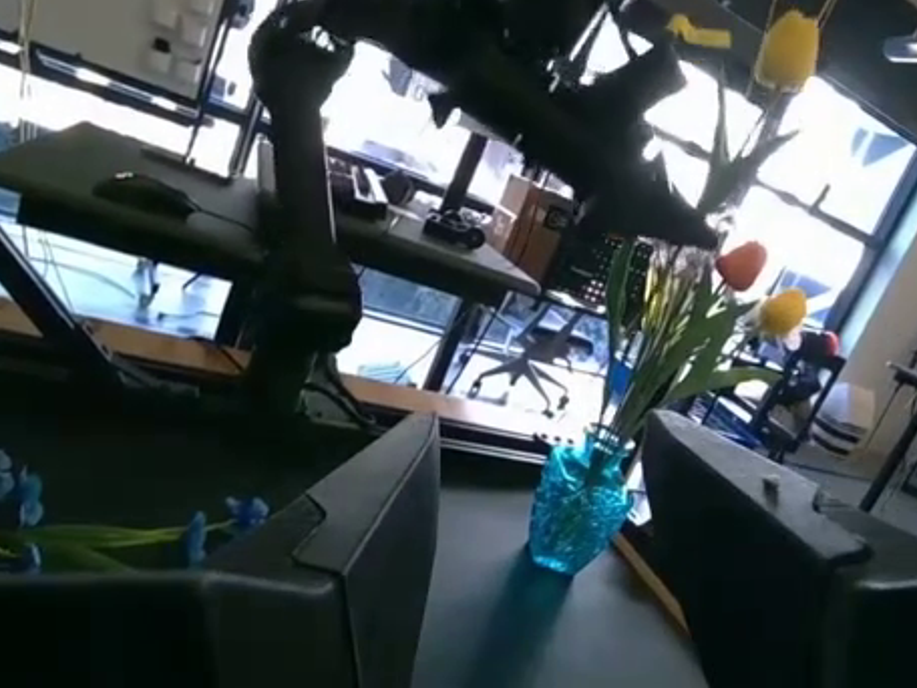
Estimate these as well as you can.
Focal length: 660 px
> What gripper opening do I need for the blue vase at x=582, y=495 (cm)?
~7.8 cm
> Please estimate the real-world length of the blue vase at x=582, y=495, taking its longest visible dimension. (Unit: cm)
~13.2 cm
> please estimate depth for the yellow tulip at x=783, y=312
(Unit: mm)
~530 mm
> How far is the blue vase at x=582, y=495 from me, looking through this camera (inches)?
~21.5 in
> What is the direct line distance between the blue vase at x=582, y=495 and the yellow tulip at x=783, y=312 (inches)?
~8.8 in
